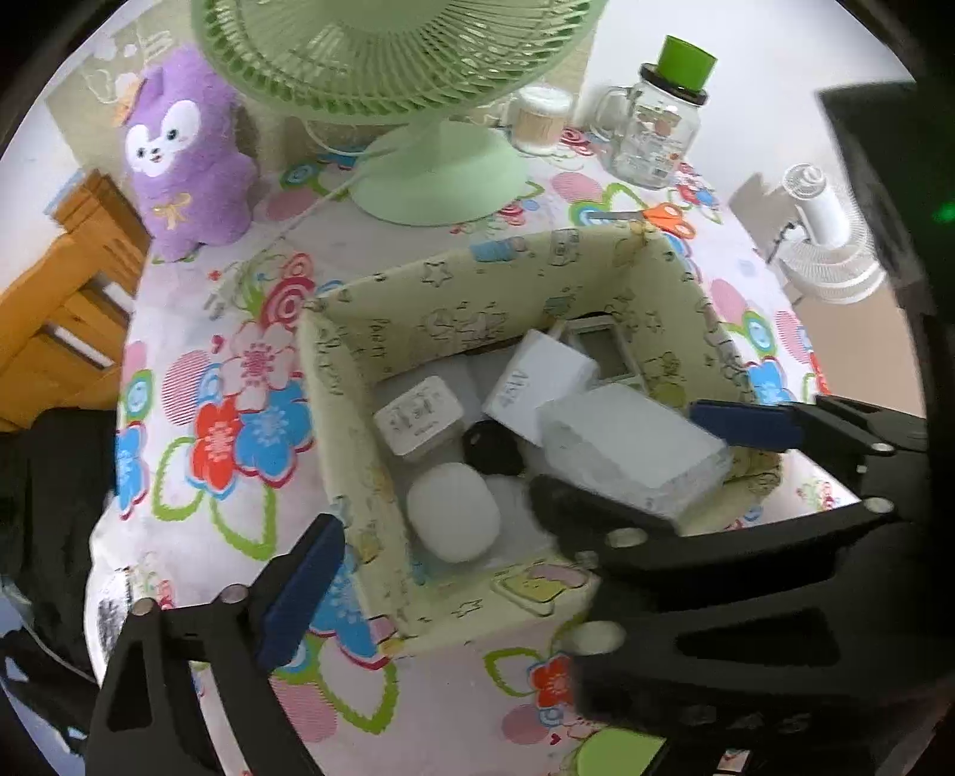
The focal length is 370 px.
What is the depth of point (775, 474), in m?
0.13
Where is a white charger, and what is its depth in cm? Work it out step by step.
Pixel: (538, 382)
Edge pixels: (514, 432), (569, 346)
Size in pixels = √((569 − 514)² + (432 − 346)²) = 102 px
True size ≈ 5.6 cm
Depth = focal length × true size ÷ size in pixels = 370 × 5.6 ÷ 102 = 20.3 cm
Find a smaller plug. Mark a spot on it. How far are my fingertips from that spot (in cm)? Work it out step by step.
Where the fingertips would meet: pixel (480, 512), depth ≈ 13.1 cm
Smaller plug: pixel (418, 418), depth ≈ 17.7 cm
Ahead = object depth − fingertip depth = 17.7 − 13.1 = 4.6 cm
Right of the fingertips ≈ -3.0 cm
Down from the fingertips ≈ -3.4 cm
Total distance = √(ahead² + right² + down²) = √(4.6² + (-3.0)² + (-3.4)²) = 6.5 cm
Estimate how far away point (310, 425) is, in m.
0.23
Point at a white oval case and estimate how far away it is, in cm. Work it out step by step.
Pixel: (454, 514)
Edge pixels: (429, 469), (478, 557)
Size in pixels = √((478 − 429)² + (557 − 469)²) = 101 px
True size ≈ 5.4 cm
Depth = focal length × true size ÷ size in pixels = 370 × 5.4 ÷ 101 = 19.8 cm
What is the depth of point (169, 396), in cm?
22.3
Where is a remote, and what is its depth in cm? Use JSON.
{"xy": [603, 353], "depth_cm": 22.3}
